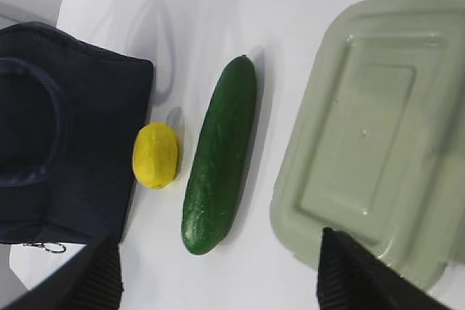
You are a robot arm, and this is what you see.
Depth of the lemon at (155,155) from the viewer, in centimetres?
It's about 41 centimeters away.
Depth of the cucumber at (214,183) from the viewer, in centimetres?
It's about 33 centimeters away.
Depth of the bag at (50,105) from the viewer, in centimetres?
It's about 40 centimeters away.
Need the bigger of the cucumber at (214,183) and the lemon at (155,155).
The cucumber comes out bigger.
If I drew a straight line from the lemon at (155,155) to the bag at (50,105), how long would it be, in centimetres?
I'd say 11 centimeters.
